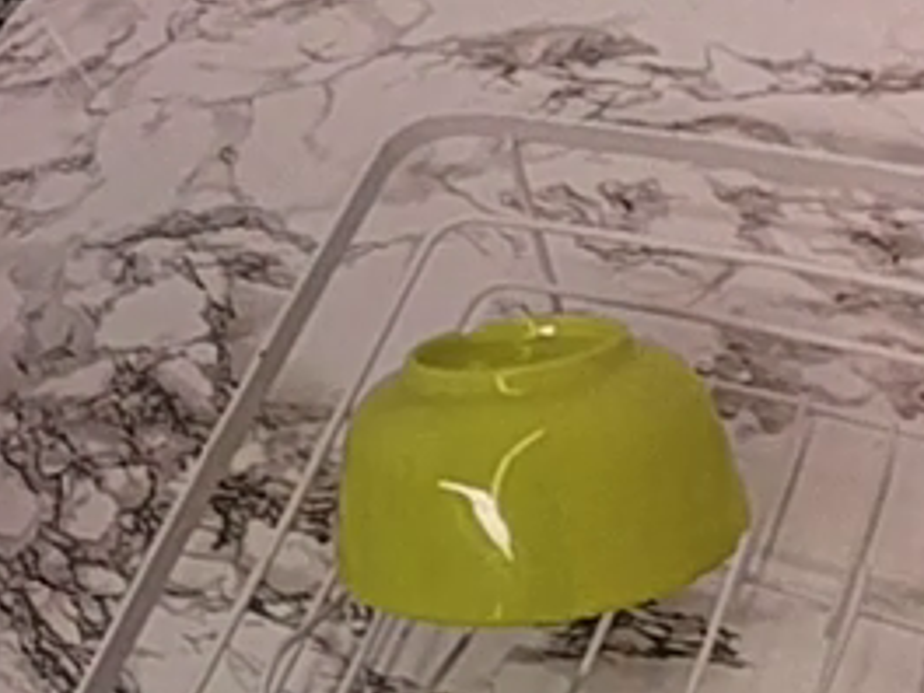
**Question:** Could you tell me the width of the lime bowl at [544, 477]? Measure in cm. Just the number.
**Answer:** 10

**Question:** Could you estimate how far the lime bowl at [544, 477] is from the camera? Measure in cm. Just the number.
**Answer:** 27

